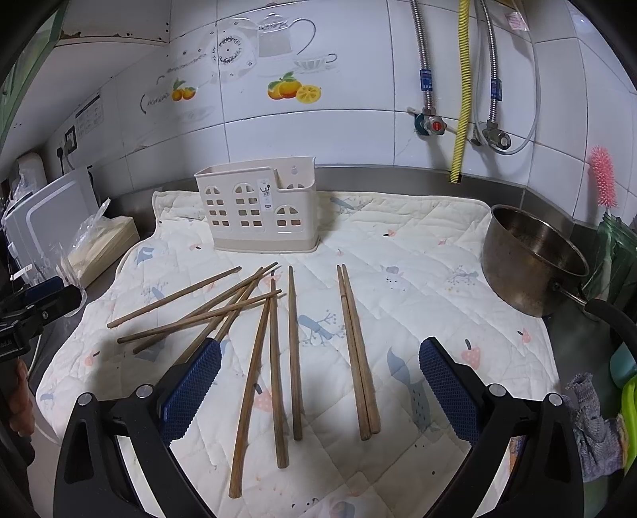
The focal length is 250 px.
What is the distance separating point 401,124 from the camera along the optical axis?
37.0 cm

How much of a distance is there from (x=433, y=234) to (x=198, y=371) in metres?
0.431

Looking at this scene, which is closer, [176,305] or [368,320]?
[368,320]

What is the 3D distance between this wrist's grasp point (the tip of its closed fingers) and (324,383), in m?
0.102

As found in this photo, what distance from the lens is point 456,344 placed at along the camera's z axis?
224mm

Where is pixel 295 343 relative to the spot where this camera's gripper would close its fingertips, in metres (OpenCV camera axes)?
(-0.024, 0.038, 0.114)

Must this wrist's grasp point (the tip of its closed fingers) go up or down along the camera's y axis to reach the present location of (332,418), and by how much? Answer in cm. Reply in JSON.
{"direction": "down", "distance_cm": 8.6}

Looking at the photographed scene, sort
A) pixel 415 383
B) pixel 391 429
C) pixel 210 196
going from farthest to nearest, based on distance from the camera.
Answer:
pixel 210 196 → pixel 415 383 → pixel 391 429

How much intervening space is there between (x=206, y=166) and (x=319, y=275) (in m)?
0.362

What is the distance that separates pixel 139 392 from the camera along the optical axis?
59 mm

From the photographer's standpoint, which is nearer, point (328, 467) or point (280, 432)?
point (328, 467)

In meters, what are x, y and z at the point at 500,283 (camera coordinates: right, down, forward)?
(0.247, 0.018, 0.265)

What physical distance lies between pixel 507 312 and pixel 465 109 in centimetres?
34.7

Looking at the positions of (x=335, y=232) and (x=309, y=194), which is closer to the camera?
(x=309, y=194)

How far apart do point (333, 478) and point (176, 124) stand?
0.635 m

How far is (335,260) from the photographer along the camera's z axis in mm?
368

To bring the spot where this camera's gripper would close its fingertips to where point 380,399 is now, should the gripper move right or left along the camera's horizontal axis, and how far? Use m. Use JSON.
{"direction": "right", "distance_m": 0.054}

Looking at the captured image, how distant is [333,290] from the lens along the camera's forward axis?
1.028 feet

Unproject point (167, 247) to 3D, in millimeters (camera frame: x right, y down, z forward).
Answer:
(-306, -47, 431)

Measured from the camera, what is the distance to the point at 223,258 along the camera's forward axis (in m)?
0.395

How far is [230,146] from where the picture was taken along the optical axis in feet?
1.421

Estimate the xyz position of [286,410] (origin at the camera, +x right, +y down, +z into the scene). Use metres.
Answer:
(-0.027, 0.120, 0.186)

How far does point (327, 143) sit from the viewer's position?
0.414 m

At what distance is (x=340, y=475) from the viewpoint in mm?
135

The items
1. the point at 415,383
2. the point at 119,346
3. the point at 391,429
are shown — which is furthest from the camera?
the point at 119,346

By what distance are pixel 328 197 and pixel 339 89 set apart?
208 millimetres

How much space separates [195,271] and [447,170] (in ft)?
1.631
